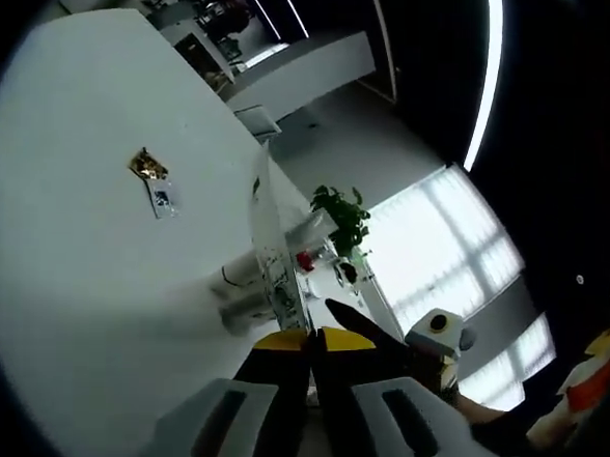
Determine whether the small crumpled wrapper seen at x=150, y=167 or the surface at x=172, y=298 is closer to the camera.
surface at x=172, y=298
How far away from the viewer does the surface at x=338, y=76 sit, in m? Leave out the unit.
2.57
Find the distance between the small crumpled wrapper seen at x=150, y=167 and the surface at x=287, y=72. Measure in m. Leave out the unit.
2.78
